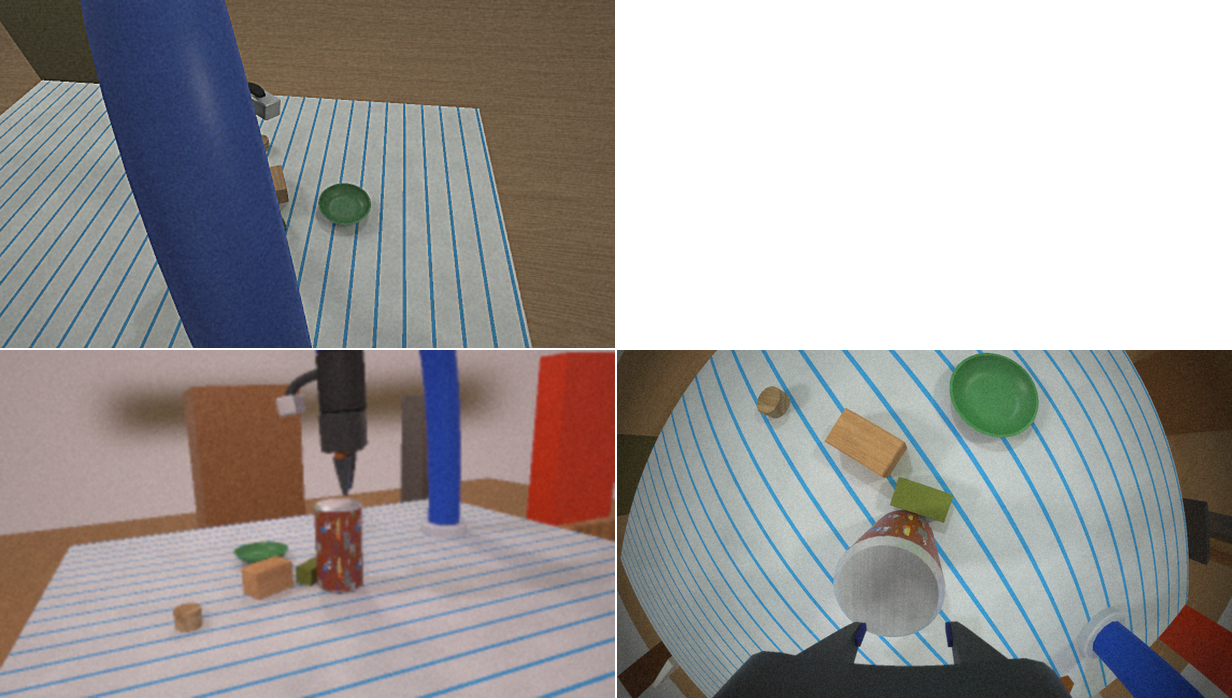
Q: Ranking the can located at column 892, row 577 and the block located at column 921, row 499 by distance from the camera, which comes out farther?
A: the block
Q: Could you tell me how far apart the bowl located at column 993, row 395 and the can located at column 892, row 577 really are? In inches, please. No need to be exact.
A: 8 in
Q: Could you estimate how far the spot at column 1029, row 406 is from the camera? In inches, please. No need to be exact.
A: 8 in
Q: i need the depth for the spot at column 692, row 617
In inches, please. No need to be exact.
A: 11 in
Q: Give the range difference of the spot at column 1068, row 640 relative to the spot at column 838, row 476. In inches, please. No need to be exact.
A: 2 in
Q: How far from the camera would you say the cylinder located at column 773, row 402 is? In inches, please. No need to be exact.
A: 8 in
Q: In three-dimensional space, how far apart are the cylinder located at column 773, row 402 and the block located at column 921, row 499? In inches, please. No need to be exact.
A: 8 in
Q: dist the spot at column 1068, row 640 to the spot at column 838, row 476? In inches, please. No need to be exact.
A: 15 in
